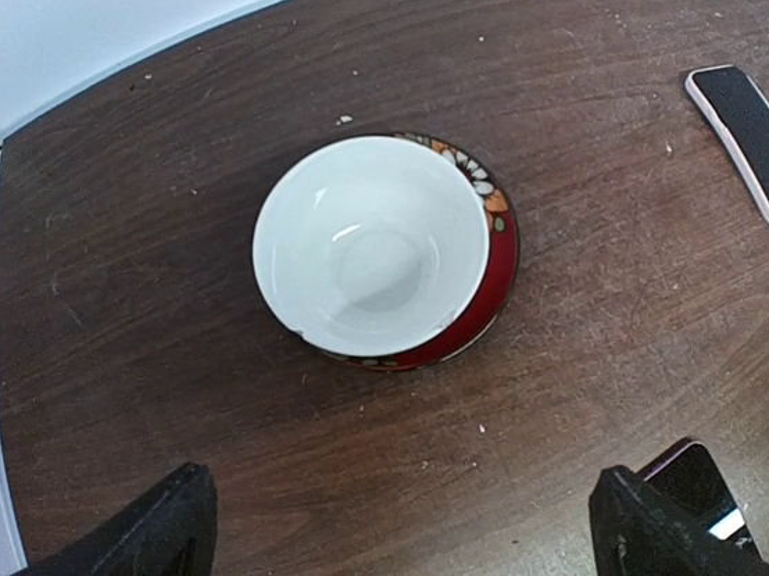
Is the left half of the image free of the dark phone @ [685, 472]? yes
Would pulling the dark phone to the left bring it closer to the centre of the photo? yes
